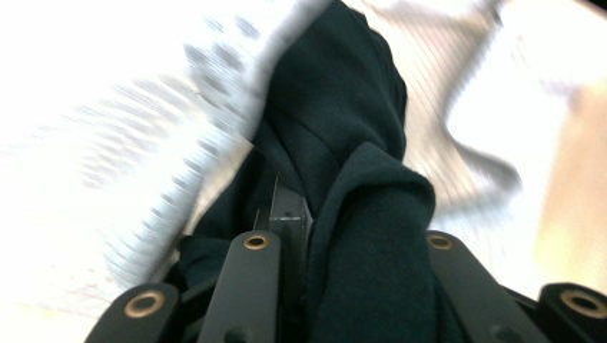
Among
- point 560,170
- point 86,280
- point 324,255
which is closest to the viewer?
point 324,255

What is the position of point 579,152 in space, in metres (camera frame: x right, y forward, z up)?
(0.172, 0.192, 0.012)

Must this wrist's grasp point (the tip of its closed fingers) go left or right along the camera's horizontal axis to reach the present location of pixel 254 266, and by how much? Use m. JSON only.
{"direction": "left", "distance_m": 0.021}

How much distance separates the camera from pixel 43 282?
5.77 inches

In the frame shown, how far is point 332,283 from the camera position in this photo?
0.06 m

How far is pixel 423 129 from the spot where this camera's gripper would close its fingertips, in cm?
10.4

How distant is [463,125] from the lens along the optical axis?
0.19 meters

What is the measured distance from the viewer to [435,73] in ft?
0.66

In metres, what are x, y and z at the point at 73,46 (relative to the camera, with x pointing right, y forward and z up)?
(-0.143, 0.191, 0.078)

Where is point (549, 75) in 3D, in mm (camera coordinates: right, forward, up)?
(165, 208, 65)

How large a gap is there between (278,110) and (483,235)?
134mm

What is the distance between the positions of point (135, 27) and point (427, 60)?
7.56 inches

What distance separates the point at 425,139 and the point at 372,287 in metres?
0.15

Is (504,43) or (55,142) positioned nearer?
(55,142)

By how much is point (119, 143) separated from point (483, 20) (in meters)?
0.25

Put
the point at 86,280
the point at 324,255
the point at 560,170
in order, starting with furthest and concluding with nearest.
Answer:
the point at 560,170, the point at 86,280, the point at 324,255

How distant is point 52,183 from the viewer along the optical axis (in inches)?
6.40

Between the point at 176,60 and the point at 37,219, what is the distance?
0.12m

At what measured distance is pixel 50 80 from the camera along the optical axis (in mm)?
182

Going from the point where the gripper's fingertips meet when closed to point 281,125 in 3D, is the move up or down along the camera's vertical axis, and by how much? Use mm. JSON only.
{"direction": "up", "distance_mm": 25}

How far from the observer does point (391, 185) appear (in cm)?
7.5

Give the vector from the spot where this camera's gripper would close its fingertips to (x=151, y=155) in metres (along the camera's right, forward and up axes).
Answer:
(-0.094, 0.059, 0.017)

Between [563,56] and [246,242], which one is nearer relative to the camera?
[246,242]

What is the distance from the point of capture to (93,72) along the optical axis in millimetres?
187

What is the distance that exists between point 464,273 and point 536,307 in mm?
16

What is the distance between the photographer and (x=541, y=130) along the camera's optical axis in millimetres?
194
